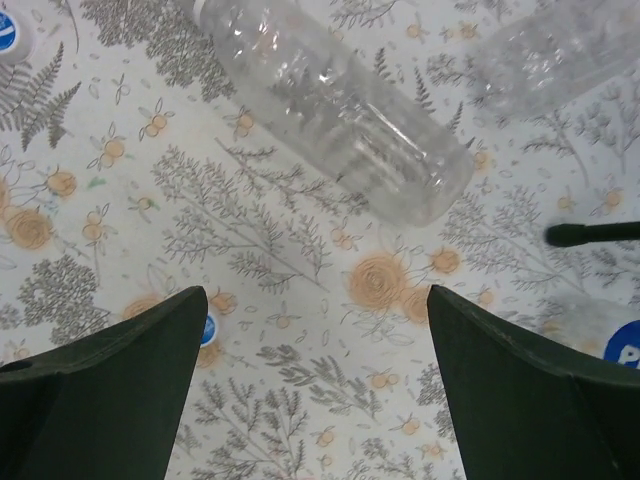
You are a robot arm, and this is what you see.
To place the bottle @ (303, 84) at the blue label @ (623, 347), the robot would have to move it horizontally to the right in the image.
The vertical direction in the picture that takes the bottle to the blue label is down.
